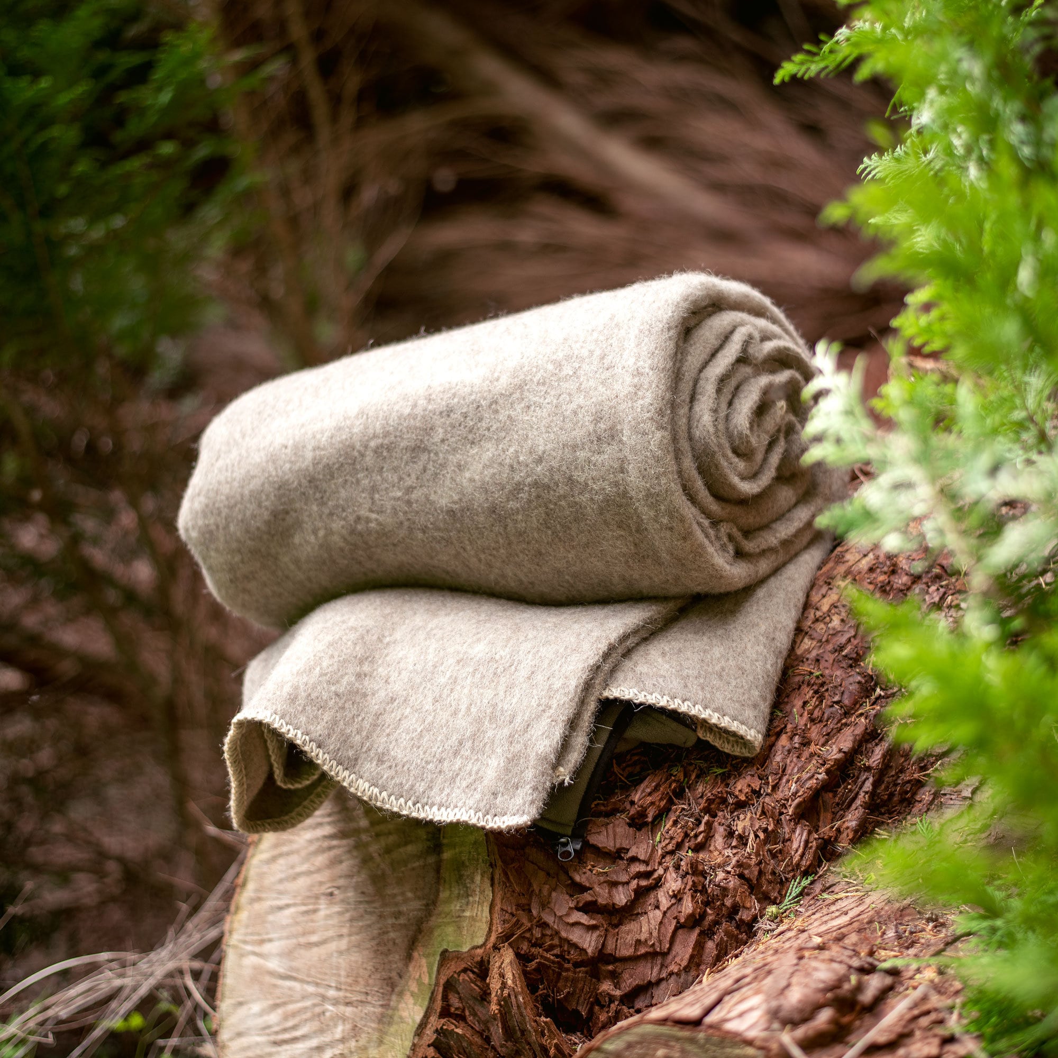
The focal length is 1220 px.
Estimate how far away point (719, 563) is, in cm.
83.4
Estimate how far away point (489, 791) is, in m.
0.805
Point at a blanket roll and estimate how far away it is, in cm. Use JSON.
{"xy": [522, 458], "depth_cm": 84.5}
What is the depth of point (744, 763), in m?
0.832
